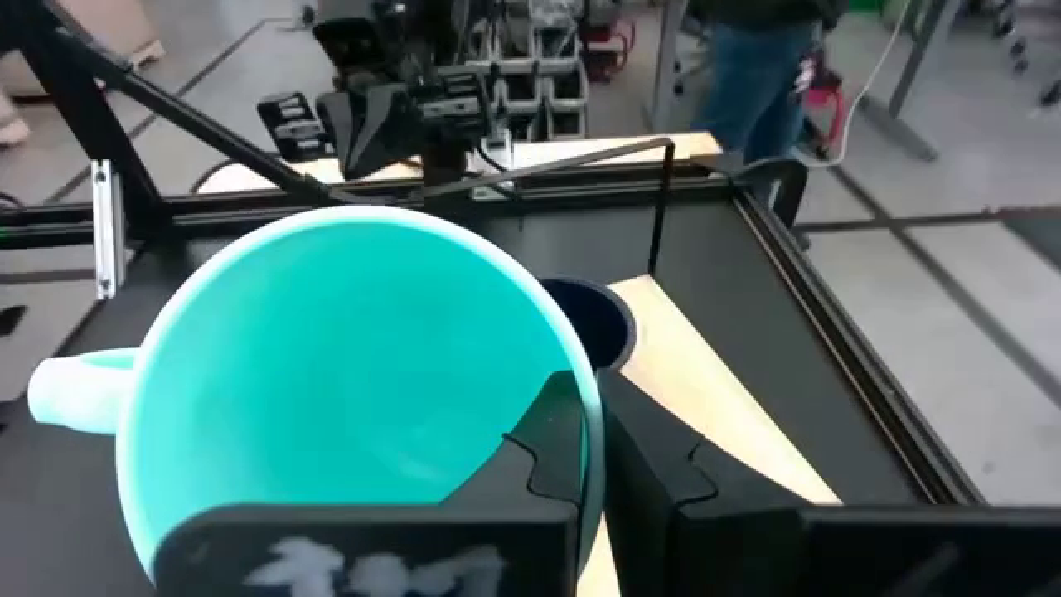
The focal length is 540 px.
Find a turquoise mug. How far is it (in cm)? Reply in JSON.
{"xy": [355, 347], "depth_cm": 14.1}
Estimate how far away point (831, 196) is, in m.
2.080
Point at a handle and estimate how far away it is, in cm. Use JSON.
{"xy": [78, 383], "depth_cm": 11.4}
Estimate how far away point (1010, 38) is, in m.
3.094
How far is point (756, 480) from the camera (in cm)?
6.3
